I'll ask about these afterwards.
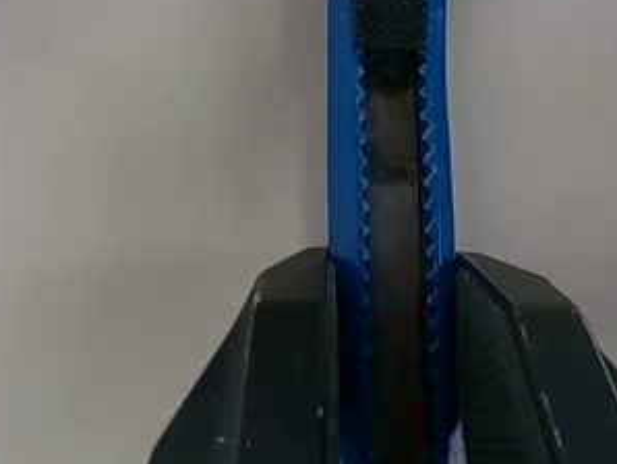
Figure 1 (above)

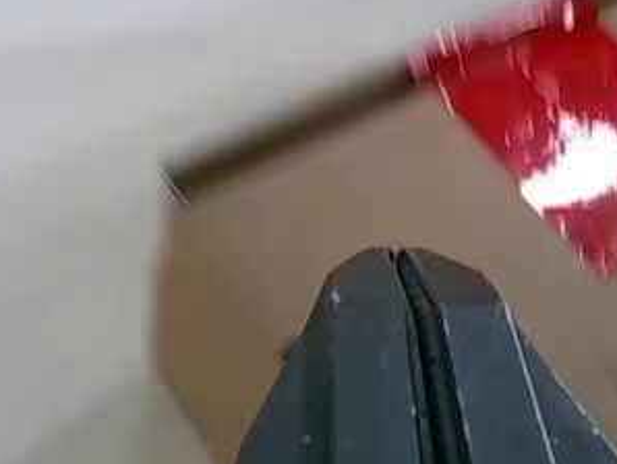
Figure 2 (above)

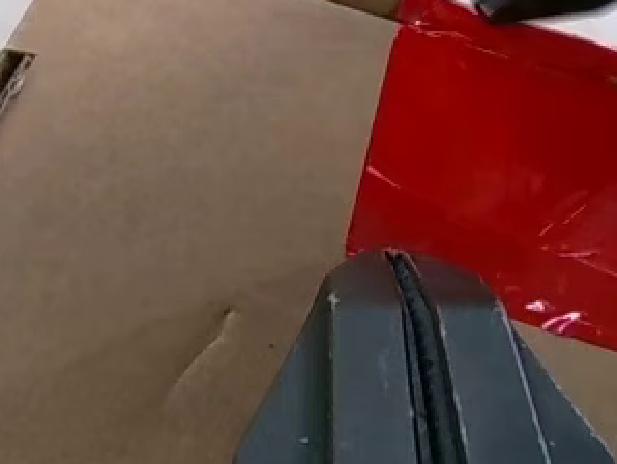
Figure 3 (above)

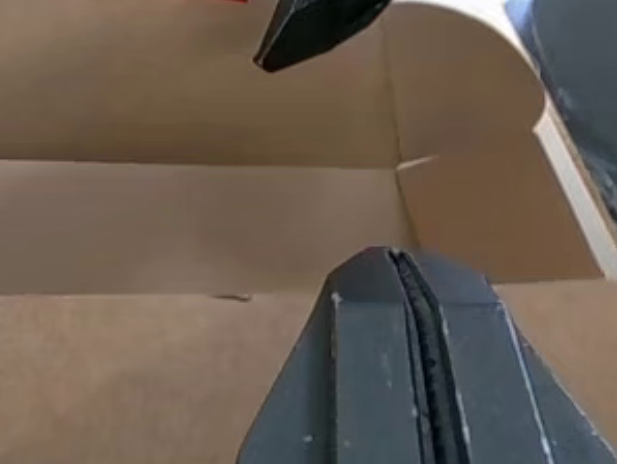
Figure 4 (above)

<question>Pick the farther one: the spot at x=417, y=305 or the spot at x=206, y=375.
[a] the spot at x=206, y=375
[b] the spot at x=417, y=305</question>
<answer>[a] the spot at x=206, y=375</answer>
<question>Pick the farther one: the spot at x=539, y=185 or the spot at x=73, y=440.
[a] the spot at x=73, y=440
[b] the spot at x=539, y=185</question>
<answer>[b] the spot at x=539, y=185</answer>
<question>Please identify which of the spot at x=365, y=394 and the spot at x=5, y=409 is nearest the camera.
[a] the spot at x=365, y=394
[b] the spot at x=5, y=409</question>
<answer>[a] the spot at x=365, y=394</answer>
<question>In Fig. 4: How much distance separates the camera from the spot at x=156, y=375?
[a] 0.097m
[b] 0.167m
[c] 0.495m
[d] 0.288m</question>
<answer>[a] 0.097m</answer>
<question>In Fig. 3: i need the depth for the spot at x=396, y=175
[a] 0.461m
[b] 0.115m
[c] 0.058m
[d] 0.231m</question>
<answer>[b] 0.115m</answer>
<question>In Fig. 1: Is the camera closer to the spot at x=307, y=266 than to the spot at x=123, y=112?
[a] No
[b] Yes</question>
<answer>[b] Yes</answer>
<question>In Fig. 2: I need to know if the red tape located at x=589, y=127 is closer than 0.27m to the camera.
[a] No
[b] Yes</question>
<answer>[b] Yes</answer>
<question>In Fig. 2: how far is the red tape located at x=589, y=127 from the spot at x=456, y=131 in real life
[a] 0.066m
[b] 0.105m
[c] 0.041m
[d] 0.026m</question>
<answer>[d] 0.026m</answer>
